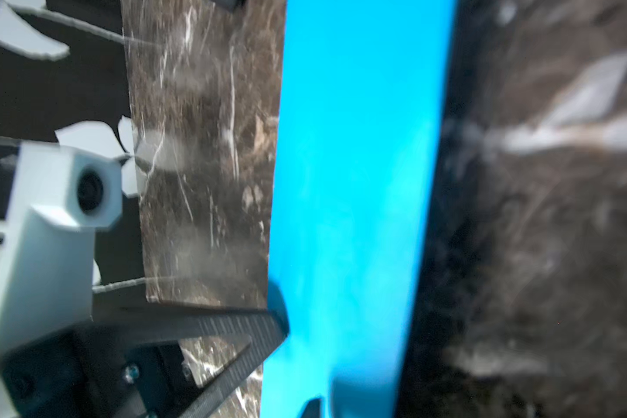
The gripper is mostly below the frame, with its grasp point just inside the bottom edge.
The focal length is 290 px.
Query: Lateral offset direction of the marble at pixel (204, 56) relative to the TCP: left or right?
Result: Left.
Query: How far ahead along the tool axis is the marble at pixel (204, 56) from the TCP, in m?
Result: The marble at pixel (204, 56) is 0.174 metres ahead.
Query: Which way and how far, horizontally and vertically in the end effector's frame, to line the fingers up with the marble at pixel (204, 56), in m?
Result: Go 0.102 metres left and 0.103 metres up.
